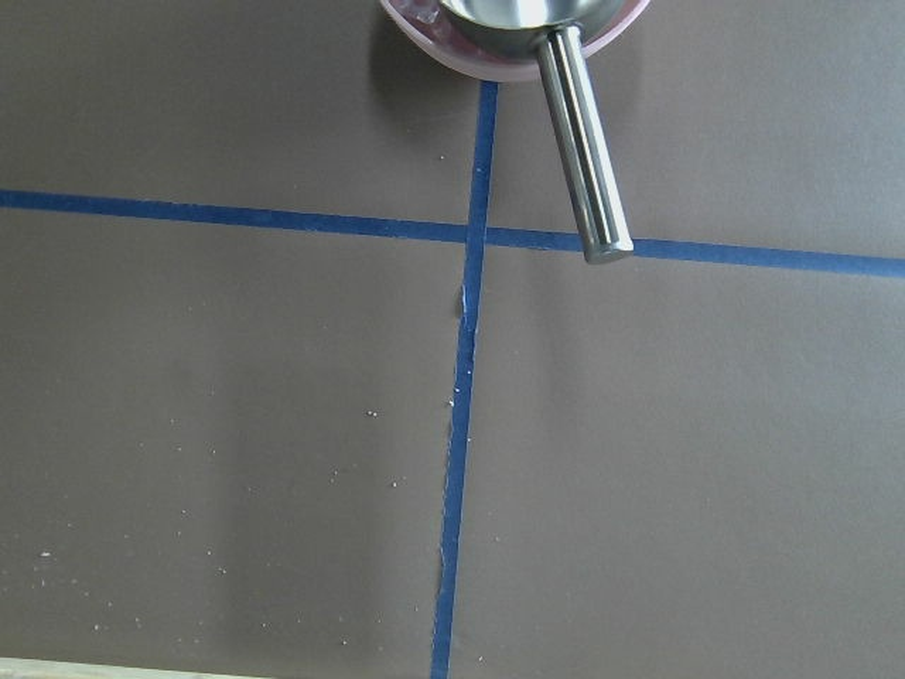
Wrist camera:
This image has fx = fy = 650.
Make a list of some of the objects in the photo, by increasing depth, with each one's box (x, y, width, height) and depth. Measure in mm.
1. metal ladle: [440, 0, 194, 263], 264 mm
2. pink bowl: [380, 0, 270, 82], 317 mm

